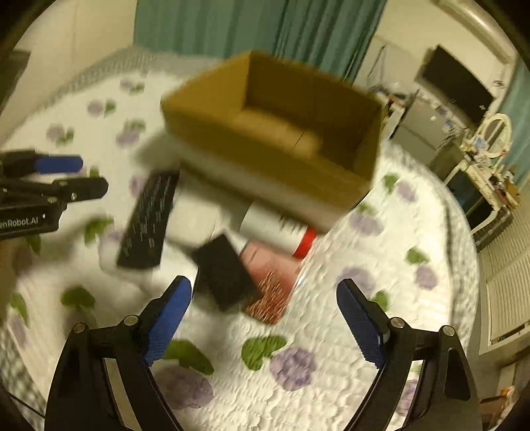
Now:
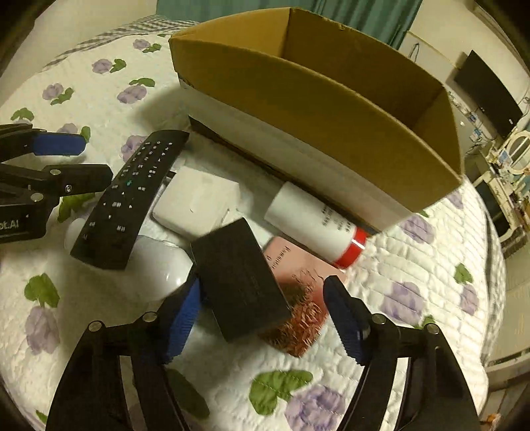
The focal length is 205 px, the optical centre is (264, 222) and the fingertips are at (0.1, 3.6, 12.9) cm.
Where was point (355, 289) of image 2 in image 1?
[313, 274]
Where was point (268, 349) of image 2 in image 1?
[251, 321]
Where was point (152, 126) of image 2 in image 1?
[150, 165]
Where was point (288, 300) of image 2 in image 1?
[261, 285]
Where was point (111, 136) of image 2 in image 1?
[117, 176]
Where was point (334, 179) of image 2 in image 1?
[286, 198]
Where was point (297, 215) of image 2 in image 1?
[262, 225]
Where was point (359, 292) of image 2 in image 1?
[316, 276]
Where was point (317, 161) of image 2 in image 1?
[271, 187]
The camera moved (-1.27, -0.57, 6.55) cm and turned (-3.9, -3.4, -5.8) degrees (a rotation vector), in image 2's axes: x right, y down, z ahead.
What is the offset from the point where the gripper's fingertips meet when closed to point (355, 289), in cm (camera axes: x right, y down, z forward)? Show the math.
Same point in image 1: (313, 274)
Lens distortion: too large to triangulate
Depth ≈ 14.2 cm
Right of the camera ≈ 7.1 cm
Down from the camera ≈ 5.3 cm
Offset = (right, down, depth) − fingertips = (7.1, 5.3, 14.2) − (0.1, 3.6, 12.9) = (7.0, 1.7, 1.3) cm
Between the fingers? no
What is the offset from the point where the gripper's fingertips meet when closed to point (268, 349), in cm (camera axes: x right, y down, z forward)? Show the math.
Same point in image 1: (251, 321)
Lens distortion: too large to triangulate
Depth ≈ 11.7 cm
Right of the camera ≈ 0.2 cm
Down from the camera ≈ 8.4 cm
Offset = (right, down, depth) − fingertips = (0.2, 8.4, 11.7) − (0.1, 3.6, 12.9) = (0.1, 4.8, -1.2) cm
Between the fingers? no
